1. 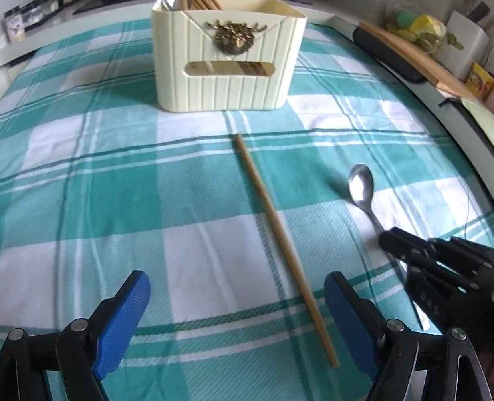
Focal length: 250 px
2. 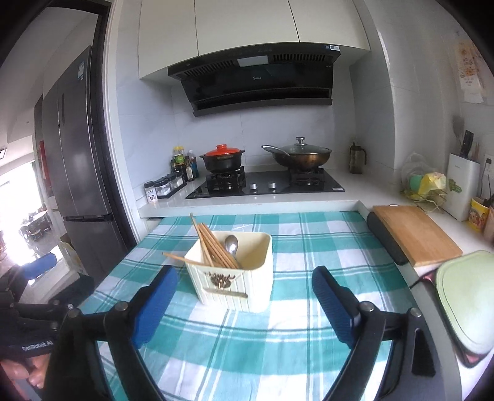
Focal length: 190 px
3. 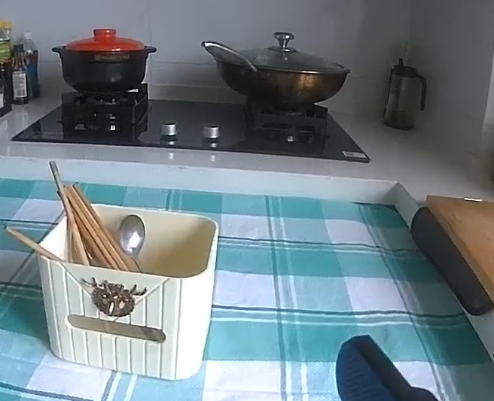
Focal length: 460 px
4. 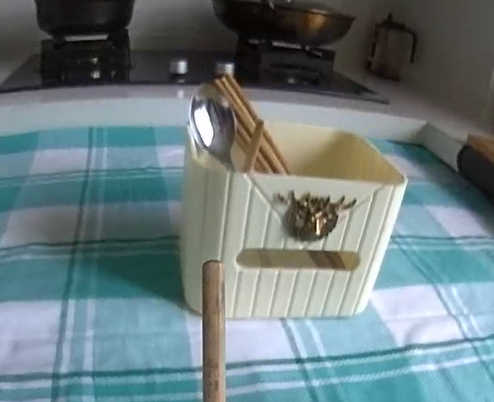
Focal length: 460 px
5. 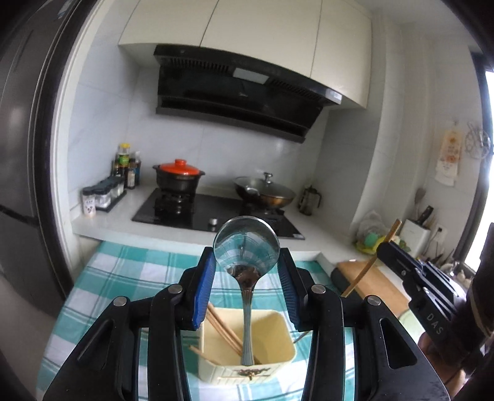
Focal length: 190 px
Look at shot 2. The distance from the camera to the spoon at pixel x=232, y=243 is 16.9 in.
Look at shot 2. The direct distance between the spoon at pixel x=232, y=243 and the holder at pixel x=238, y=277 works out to 4.7 in.
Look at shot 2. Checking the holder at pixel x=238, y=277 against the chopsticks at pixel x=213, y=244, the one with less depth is the holder.
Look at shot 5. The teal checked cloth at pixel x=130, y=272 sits 18.8 in from the camera.
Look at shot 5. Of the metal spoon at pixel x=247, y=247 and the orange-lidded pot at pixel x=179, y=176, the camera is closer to the metal spoon.
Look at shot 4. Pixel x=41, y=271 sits 15.1 in from the camera.
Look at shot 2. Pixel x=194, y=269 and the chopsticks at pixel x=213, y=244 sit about 3.7 in from each other.
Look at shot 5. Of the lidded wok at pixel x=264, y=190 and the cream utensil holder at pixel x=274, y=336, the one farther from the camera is the lidded wok.
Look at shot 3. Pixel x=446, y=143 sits 42.5 in from the camera.
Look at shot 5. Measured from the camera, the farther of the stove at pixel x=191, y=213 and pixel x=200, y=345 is the stove at pixel x=191, y=213.
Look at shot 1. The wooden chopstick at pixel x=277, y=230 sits 7.9 in from the camera.
